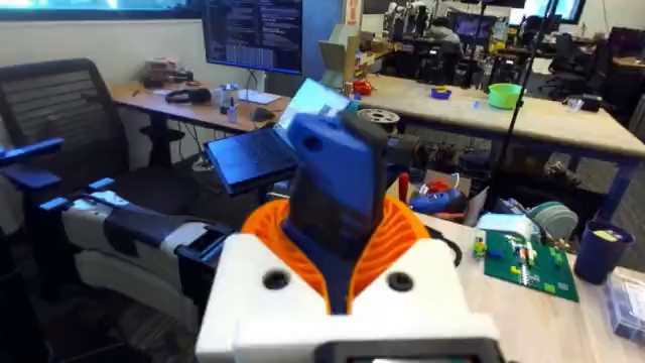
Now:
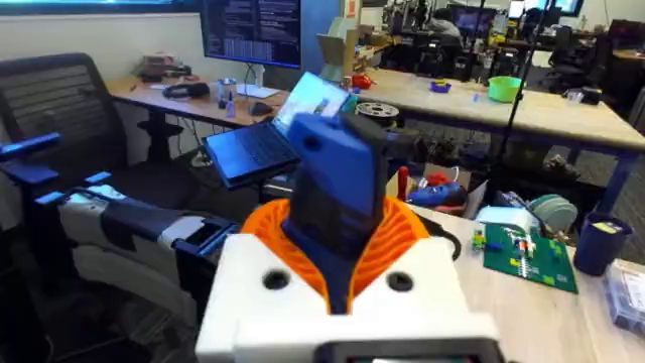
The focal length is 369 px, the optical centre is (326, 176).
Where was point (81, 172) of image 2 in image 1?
[83, 177]
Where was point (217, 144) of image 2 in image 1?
[218, 149]
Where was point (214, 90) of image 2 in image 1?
[215, 95]
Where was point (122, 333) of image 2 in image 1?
[122, 338]
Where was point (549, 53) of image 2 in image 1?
[549, 61]
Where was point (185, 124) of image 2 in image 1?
[187, 129]
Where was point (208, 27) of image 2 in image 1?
[210, 34]
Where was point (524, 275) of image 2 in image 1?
[525, 283]
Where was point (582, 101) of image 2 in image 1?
[582, 108]
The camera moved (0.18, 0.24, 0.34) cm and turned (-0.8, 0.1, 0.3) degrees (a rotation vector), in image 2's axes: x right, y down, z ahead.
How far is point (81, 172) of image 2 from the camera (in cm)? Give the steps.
Match in image 1: (83, 177)
Lens distortion: small
Corrected for the turn = (83, 177) rotated by (0.8, -0.1, -0.3) degrees = (82, 173)
Parallax in x = 82 - 81 = 1 px, too small to triangulate
Depth ~ 170.0 cm
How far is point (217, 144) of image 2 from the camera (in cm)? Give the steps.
Match in image 1: (218, 149)
Lens distortion: small
Corrected for the turn = (218, 149) rotated by (0.8, -0.1, -0.3) degrees = (217, 144)
Parallax in x = 217 - 217 = 0 px, too small to triangulate
Depth ~ 116.3 cm
